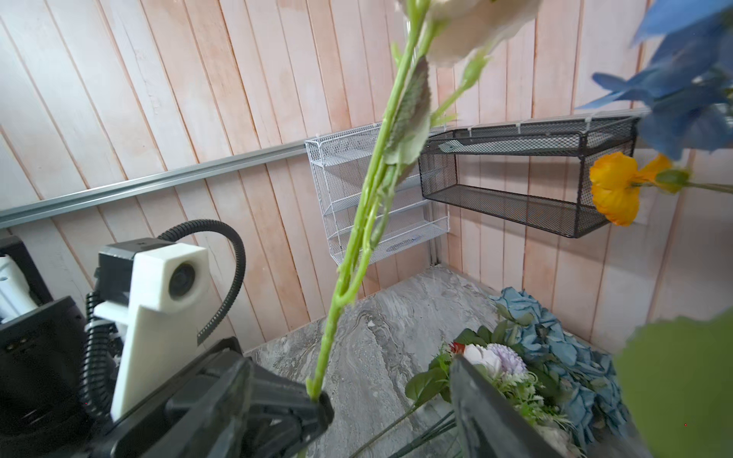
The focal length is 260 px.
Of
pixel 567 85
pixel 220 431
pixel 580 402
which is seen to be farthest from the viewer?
pixel 567 85

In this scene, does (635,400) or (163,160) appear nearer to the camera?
(635,400)

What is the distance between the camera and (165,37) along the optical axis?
51.2 centimetres

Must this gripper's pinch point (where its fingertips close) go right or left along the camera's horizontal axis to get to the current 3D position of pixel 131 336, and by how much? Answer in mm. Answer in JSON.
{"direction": "left", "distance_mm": 109}

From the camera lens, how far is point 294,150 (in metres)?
0.62

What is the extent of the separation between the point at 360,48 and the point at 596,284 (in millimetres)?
697

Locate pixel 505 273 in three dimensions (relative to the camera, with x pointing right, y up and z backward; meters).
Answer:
(0.398, -0.116, -0.646)

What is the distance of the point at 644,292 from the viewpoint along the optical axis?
40.9 cm

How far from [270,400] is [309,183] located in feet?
1.91

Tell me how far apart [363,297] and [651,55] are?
0.69 meters

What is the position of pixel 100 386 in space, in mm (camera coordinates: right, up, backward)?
(-135, -83, -139)

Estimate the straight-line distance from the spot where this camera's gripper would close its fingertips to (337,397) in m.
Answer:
0.47

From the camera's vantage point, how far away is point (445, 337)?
560mm

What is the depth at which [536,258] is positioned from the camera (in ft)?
1.84

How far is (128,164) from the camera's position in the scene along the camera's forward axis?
53.3 centimetres

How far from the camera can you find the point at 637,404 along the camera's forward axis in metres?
0.10

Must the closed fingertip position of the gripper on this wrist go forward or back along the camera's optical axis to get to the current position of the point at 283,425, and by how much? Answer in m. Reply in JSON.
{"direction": "forward", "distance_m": 0.035}

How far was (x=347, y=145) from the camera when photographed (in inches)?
23.76

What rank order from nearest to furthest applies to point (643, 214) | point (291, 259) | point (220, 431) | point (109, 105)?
1. point (220, 431)
2. point (643, 214)
3. point (109, 105)
4. point (291, 259)

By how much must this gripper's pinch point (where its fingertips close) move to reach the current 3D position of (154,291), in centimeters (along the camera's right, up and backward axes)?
(-9.5, 1.9, -3.3)

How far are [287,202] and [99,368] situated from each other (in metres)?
0.54

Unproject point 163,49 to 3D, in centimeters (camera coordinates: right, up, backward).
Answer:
(-37.1, 33.3, -51.5)

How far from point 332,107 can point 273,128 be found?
0.522ft

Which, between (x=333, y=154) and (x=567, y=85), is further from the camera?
(x=333, y=154)

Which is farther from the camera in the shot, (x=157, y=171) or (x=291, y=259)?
(x=291, y=259)

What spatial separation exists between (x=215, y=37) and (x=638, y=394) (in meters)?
0.73

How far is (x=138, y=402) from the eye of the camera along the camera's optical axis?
13.5 cm
